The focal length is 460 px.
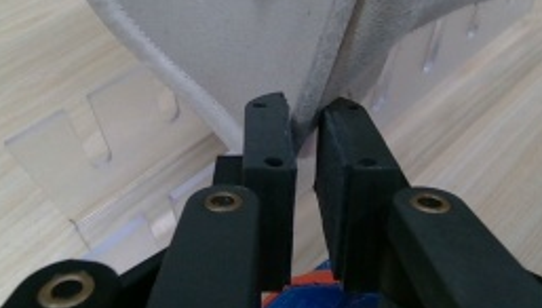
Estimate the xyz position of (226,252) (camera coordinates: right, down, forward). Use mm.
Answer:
(-6, 14, 65)

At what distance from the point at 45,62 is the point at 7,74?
0.024 metres

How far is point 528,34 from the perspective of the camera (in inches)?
11.38

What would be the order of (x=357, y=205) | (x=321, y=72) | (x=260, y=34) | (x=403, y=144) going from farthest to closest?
(x=403, y=144)
(x=260, y=34)
(x=321, y=72)
(x=357, y=205)

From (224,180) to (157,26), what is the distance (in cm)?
11.3

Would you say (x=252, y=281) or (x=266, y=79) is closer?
(x=252, y=281)

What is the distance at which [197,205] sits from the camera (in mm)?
76

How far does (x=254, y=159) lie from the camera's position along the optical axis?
8.7 centimetres

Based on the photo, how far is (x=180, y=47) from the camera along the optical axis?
0.181 meters

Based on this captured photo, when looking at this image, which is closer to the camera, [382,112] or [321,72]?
[321,72]

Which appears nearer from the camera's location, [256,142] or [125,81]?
[256,142]

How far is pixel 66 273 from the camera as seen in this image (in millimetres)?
63

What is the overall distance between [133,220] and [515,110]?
0.214 m

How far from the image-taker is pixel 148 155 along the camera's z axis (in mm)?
234

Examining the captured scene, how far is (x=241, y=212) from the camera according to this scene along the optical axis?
0.242 ft

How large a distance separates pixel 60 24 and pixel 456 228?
32.4cm

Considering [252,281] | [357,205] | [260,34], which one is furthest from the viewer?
[260,34]

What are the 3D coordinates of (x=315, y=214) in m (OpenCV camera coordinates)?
(0.021, 0.029, 0.224)

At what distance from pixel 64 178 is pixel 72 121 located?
2.6 centimetres

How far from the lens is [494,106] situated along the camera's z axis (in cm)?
25.7

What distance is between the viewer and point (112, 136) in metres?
0.206

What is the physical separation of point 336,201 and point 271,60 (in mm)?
73

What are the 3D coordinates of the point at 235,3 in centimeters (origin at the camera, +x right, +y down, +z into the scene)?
(-1.3, -5.4, 16.2)
